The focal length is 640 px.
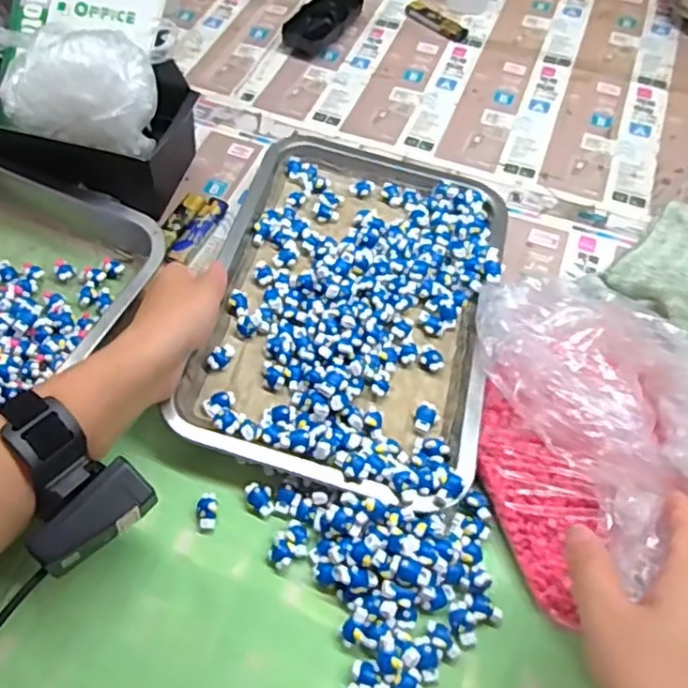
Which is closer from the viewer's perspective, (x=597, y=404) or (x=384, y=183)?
(x=597, y=404)

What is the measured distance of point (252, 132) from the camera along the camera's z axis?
627mm

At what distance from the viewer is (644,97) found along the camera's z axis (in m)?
0.706

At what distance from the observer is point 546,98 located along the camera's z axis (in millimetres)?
695

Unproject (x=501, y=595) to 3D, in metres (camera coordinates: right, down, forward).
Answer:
(0.089, 0.149, 0.396)

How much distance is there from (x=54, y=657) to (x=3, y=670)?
2.9cm

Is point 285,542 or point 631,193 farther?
point 631,193

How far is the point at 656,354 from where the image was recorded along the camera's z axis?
18.19 inches

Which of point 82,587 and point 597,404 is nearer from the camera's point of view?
point 82,587

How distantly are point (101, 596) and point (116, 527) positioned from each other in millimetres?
63

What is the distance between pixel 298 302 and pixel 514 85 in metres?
0.389

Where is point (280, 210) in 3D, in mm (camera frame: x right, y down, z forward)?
(-58, -114, 537)

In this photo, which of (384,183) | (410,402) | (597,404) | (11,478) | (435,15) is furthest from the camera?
(435,15)

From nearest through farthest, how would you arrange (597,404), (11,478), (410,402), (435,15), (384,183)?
1. (11,478)
2. (597,404)
3. (410,402)
4. (384,183)
5. (435,15)

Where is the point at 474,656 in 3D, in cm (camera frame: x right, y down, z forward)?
(6.9, 17.6, 37.6)

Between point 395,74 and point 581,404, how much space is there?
0.453 m

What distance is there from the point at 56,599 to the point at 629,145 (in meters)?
0.631

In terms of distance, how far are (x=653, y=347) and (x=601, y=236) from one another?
154 millimetres

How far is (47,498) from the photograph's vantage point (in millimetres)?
324

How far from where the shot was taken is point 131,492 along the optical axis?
13.29 inches

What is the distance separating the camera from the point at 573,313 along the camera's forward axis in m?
0.429

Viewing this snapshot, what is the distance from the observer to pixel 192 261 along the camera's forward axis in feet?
1.717

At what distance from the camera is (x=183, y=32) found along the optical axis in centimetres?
73.0
